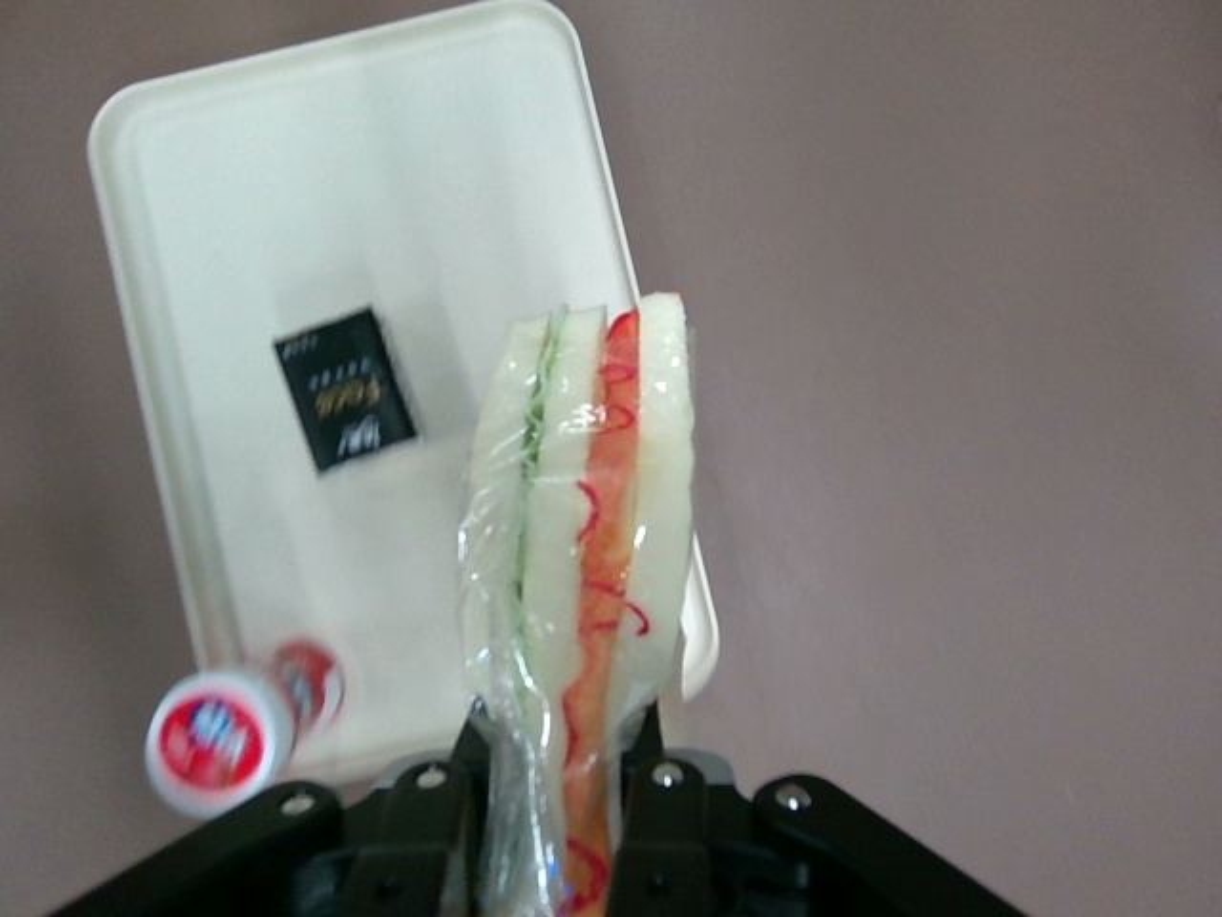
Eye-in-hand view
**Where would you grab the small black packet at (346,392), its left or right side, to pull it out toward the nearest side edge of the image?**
left

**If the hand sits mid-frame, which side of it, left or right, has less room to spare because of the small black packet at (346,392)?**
left

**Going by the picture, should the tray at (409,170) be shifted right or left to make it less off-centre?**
right

